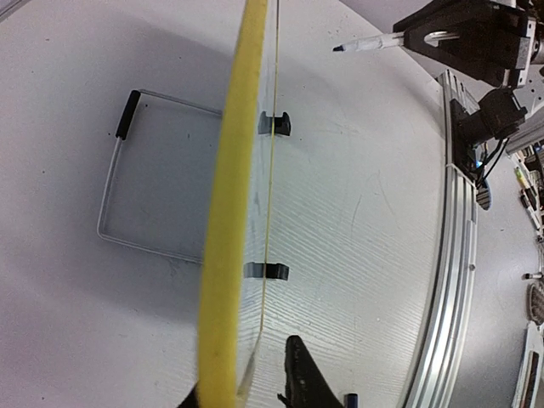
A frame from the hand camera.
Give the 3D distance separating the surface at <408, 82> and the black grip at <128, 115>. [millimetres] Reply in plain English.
My estimate is 503 millimeters.

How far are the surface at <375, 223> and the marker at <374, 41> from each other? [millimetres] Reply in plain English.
Looks like 229 millimeters.

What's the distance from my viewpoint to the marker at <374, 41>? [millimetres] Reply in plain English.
It's roughly 163 millimeters from the lens.

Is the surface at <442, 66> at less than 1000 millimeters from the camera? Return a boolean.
true

